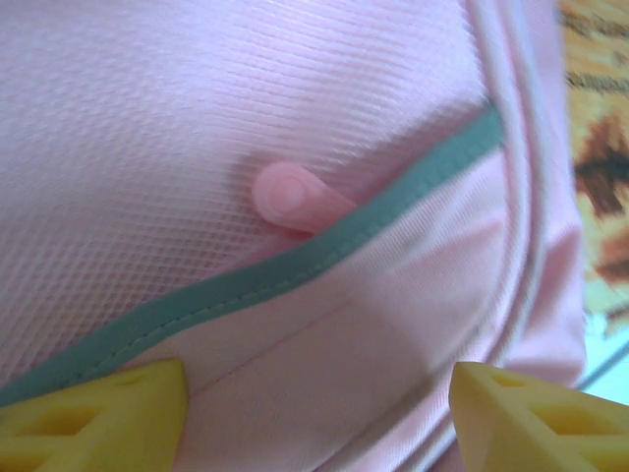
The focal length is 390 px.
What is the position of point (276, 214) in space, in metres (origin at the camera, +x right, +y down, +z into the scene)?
(-0.008, -0.005, 0.085)

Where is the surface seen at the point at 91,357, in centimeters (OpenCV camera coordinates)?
(-4.4, 2.4, 7.6)

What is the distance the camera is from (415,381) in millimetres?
109

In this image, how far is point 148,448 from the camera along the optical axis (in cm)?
7.5

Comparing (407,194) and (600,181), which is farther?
(600,181)

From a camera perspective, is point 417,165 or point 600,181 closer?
point 417,165

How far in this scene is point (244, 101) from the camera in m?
0.079

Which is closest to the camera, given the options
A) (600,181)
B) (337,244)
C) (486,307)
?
(337,244)

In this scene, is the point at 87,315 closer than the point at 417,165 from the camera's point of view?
Yes

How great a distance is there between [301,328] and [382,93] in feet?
0.200

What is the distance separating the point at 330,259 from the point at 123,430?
2.12 inches

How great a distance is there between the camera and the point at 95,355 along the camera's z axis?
7.6 centimetres

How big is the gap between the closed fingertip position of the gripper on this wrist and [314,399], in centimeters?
1.0

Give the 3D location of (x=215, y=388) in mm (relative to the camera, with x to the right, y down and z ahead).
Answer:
(-23, 35, 90)

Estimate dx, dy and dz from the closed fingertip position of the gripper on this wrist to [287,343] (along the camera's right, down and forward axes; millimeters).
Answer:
(-8, -8, 4)

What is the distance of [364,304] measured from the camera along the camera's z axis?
0.337 ft

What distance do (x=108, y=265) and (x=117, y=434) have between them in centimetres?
3.0

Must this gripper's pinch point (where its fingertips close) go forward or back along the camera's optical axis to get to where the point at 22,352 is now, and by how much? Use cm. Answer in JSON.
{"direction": "back", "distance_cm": 2.3}

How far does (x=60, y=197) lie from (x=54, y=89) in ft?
0.060

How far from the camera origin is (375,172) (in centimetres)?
9.8

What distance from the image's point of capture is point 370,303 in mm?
103

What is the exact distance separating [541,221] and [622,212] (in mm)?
78

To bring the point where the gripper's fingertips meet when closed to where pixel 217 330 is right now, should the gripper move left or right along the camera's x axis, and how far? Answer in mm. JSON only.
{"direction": "left", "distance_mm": 23}

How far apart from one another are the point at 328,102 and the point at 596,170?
0.144 metres

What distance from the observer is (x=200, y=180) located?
78 mm

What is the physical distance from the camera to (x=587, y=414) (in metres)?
0.069

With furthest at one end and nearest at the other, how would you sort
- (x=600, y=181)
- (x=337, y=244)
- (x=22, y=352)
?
(x=600, y=181) > (x=337, y=244) > (x=22, y=352)
